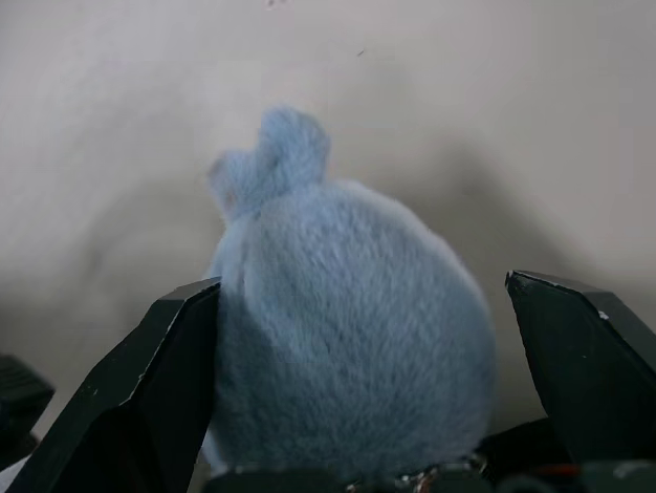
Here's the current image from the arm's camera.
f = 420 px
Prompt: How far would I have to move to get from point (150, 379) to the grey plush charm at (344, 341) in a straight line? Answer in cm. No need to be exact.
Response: about 3 cm

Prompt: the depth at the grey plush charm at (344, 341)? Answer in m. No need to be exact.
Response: about 0.08 m

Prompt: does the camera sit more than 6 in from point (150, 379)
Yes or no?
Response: no

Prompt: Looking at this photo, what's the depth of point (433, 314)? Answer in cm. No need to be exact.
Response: about 8 cm

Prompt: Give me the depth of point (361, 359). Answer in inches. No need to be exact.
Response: about 3 in

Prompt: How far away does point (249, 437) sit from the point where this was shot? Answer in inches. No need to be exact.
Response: about 3 in

